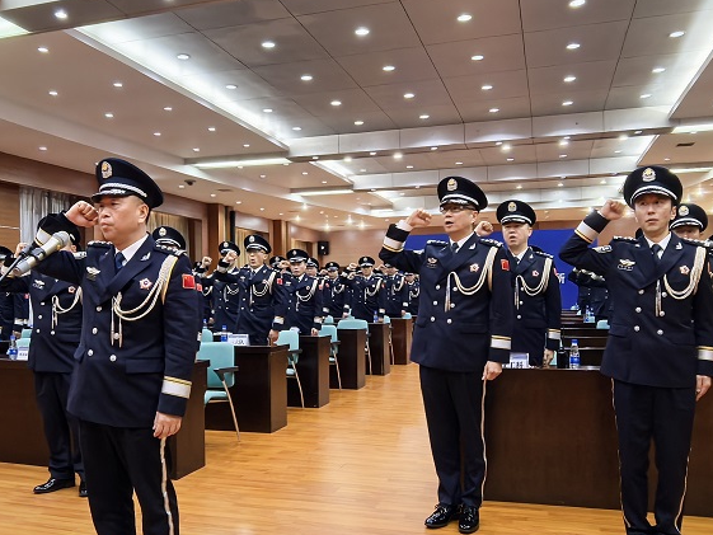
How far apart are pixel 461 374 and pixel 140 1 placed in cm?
487

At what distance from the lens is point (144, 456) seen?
2.41 metres

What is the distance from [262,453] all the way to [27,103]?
754 cm

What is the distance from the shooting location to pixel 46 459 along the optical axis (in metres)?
4.77

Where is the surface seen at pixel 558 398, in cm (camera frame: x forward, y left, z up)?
(394, -117, -77)

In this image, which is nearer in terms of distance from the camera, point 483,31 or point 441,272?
point 441,272

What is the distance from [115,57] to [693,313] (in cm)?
731

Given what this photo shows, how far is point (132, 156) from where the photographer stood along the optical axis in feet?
42.7

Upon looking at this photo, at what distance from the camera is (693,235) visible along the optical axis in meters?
5.70

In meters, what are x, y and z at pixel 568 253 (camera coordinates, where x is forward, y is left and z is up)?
(3.50, -1.08, 0.07)

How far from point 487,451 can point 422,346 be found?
88cm

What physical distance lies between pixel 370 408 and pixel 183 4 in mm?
4614

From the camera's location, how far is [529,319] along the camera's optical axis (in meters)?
5.04

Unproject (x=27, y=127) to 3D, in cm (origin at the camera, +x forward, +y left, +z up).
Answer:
(1023, 522, 222)

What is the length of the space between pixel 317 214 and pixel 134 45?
15974 mm

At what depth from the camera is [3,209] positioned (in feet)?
40.8

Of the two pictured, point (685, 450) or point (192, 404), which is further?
point (192, 404)

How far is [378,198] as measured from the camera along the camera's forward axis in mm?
22724

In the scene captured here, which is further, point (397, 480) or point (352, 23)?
point (352, 23)

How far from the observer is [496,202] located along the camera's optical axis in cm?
2283

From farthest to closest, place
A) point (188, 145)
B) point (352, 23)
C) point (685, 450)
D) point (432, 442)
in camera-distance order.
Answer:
point (188, 145) > point (352, 23) > point (432, 442) > point (685, 450)

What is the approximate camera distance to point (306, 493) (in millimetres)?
4202

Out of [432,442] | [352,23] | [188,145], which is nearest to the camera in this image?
[432,442]
